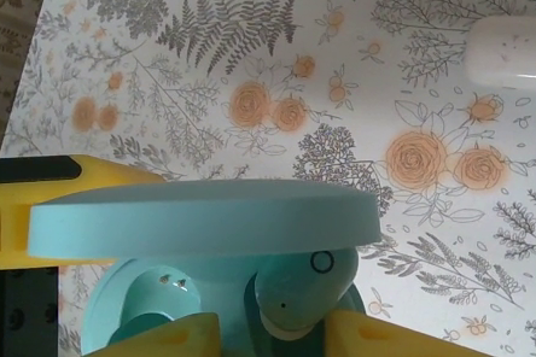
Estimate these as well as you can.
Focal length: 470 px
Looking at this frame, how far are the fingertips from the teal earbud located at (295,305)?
Measured from the fingertips, the teal earbud located at (295,305) is 1.0 cm away.
